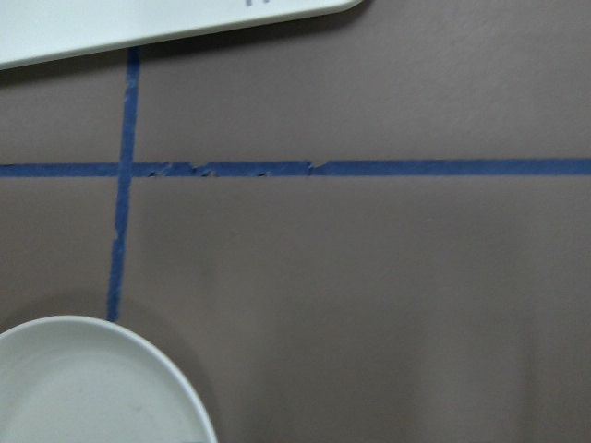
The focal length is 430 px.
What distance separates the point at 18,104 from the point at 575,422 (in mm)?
407

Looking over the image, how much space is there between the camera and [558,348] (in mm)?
233

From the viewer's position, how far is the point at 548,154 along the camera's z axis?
0.244 metres

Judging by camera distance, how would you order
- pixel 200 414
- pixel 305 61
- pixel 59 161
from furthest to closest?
pixel 59 161 > pixel 305 61 > pixel 200 414

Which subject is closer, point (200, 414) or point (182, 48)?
point (200, 414)

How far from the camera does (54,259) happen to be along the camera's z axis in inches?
11.41

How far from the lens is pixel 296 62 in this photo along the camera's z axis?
27.4 centimetres

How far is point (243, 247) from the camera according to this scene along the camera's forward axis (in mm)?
268

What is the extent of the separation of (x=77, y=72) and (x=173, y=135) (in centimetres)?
8.9

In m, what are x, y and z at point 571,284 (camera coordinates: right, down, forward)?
(0.151, 0.036, 0.235)

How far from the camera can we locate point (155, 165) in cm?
28.4

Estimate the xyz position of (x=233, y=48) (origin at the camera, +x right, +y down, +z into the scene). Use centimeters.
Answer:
(-4.2, -11.4, 28.3)

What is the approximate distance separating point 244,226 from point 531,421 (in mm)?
196

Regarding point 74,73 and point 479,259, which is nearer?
point 479,259

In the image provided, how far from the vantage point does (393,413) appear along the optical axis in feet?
0.799

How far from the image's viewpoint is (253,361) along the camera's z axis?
0.260 m

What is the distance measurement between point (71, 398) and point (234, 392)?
0.107 m

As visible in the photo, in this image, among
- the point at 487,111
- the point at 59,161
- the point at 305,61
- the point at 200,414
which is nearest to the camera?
the point at 200,414

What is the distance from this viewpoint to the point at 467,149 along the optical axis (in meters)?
0.252

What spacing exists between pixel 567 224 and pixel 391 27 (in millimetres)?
156

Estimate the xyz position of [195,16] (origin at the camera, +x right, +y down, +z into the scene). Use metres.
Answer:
(-0.067, -0.135, 0.282)

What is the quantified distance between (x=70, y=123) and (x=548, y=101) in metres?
0.309

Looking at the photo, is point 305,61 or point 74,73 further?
point 74,73
